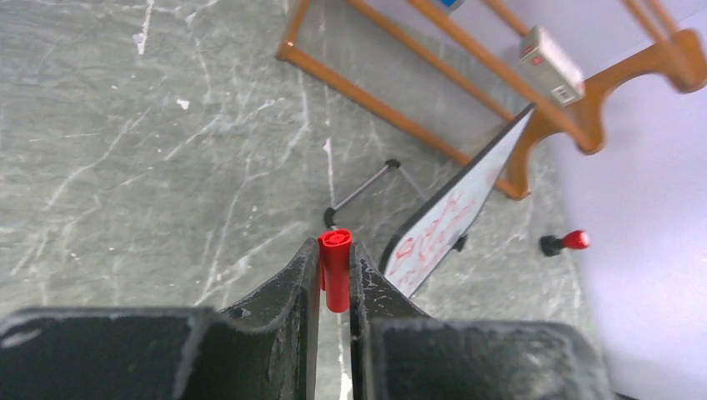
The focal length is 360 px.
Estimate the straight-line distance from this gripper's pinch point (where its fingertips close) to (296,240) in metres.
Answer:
0.271

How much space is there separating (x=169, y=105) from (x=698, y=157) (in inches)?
34.41

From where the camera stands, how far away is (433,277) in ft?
1.683

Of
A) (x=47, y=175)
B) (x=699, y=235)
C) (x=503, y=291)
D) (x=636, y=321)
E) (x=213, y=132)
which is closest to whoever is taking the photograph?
(x=47, y=175)

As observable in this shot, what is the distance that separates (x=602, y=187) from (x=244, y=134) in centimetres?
76.7

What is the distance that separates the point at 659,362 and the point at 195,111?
35.19 inches

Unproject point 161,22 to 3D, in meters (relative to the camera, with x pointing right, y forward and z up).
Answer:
(-0.213, 0.397, 0.201)

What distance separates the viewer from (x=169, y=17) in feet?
1.326

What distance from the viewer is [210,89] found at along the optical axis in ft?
1.336

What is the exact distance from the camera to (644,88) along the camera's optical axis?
735mm

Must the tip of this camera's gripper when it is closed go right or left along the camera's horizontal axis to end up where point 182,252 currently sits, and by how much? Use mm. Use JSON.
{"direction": "left", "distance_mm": 157}

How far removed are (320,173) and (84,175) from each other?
24.3 centimetres

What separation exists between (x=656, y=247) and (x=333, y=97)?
2.251 feet

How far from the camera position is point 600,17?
26.07 inches

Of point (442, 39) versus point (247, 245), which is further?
point (442, 39)

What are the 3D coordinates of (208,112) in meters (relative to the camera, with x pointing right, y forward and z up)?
(-0.160, 0.398, 0.100)

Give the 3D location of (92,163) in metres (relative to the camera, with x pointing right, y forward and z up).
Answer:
(-0.236, 0.323, 0.035)

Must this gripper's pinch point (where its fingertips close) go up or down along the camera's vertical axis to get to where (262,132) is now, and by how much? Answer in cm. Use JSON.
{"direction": "up", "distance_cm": 10.0}

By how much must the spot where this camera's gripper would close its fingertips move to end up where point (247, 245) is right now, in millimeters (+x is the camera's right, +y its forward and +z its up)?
(-105, 230, -28)

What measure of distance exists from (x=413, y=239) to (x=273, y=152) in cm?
22.3

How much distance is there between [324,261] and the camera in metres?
0.113

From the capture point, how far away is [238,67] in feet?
1.428

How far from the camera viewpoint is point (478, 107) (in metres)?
0.707

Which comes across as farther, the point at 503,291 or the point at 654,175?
the point at 654,175

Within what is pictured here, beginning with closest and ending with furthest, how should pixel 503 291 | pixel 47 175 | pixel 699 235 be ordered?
pixel 47 175, pixel 503 291, pixel 699 235

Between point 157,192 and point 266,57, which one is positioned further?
point 266,57

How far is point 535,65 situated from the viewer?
0.501 m
